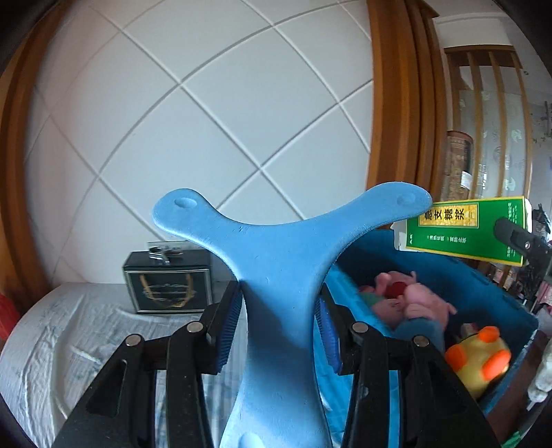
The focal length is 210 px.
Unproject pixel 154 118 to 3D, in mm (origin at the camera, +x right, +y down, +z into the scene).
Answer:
(-391, -369, 533)

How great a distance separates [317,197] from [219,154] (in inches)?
15.51

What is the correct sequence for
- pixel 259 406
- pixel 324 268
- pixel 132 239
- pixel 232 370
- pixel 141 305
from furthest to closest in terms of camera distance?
pixel 132 239 → pixel 141 305 → pixel 232 370 → pixel 324 268 → pixel 259 406

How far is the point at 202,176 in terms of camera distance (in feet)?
2.14

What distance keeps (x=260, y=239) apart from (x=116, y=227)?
2.415 feet

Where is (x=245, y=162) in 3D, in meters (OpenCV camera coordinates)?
(-0.098, -0.232, 0.677)

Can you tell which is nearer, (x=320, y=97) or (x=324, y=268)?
(x=324, y=268)

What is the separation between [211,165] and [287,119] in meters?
0.30

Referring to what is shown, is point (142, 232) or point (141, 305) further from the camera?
point (142, 232)

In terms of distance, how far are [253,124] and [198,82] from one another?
9.63 inches

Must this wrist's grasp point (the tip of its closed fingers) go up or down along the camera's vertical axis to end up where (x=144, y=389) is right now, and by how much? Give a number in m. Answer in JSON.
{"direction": "down", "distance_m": 0.018}

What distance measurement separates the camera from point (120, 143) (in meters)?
0.52

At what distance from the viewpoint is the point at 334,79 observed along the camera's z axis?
2.105 ft

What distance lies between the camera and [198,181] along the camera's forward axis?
2.137 ft

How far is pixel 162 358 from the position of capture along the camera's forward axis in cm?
6.3

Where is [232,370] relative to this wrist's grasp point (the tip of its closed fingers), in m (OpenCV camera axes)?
(-0.108, 0.312, 0.312)

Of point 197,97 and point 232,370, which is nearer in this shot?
point 232,370

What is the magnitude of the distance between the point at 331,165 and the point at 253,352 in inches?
30.64

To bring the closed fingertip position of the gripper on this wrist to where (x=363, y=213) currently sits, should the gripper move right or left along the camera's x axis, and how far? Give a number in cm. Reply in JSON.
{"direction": "right", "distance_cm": 6.0}

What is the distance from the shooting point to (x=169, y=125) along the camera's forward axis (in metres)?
0.56

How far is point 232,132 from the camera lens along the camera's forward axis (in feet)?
2.06

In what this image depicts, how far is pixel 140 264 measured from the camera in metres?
0.54

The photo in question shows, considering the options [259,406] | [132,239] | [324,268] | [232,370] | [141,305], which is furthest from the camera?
[132,239]

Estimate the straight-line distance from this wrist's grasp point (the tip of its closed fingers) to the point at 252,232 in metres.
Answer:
0.04

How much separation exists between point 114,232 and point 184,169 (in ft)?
1.16

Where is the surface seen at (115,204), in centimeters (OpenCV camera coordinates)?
(-55.7, -9.8, 58.2)

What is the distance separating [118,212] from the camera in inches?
23.39
